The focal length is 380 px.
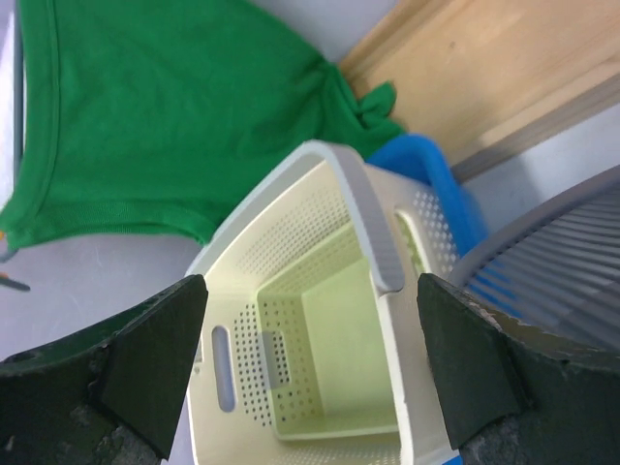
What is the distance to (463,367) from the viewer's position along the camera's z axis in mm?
103

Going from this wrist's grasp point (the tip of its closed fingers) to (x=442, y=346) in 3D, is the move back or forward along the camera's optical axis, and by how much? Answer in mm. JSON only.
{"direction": "back", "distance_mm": 29}

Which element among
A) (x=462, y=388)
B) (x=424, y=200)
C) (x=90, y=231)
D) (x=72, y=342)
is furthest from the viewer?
(x=90, y=231)

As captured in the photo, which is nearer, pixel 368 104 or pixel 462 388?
pixel 462 388

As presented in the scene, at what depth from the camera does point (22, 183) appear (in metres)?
0.324

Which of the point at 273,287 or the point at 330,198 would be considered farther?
the point at 273,287

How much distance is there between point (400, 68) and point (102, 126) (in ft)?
1.237

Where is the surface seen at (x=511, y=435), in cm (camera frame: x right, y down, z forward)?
(4.1, 4.3, 7.9)

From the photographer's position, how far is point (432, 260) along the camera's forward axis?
27.9 centimetres

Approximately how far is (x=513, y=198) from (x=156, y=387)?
391 mm

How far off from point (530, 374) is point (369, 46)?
1.739 feet

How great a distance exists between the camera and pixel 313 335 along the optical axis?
59.4cm

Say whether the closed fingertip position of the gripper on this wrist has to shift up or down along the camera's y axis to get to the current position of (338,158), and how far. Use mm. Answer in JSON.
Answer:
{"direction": "up", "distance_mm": 72}

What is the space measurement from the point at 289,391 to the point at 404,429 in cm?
37.0

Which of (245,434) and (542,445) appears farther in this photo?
(245,434)

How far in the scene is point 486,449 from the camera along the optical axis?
9.0cm

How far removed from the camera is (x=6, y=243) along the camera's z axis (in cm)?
33.8

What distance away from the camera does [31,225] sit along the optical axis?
0.336 m

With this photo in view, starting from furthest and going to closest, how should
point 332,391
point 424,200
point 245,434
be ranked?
point 332,391 → point 245,434 → point 424,200

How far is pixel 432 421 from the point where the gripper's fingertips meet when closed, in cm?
12.9

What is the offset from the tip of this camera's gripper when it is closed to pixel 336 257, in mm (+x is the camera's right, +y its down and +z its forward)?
(30, 14, 354)

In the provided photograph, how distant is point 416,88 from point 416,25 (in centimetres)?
8.1

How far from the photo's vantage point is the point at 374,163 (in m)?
0.389

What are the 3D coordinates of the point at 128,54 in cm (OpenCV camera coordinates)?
(-17.2, -16.3, 34.3)

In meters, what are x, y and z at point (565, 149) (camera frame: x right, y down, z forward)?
(0.240, -0.079, 0.361)

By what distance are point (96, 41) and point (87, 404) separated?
355 millimetres

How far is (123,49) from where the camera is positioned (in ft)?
1.115
